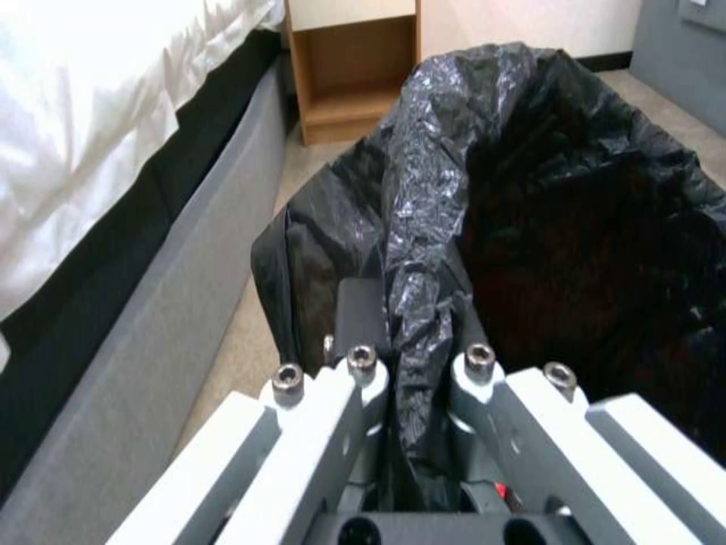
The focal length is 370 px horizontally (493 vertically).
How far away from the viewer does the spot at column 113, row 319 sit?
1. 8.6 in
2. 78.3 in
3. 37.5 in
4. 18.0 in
4
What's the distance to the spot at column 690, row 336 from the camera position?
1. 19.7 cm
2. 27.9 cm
1
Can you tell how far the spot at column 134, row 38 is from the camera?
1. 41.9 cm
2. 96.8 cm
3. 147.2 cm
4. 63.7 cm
1
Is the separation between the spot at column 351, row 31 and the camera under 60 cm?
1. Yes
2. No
2
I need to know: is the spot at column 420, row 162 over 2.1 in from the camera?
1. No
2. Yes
2
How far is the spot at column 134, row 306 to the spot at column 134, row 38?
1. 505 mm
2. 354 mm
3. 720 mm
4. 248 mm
4
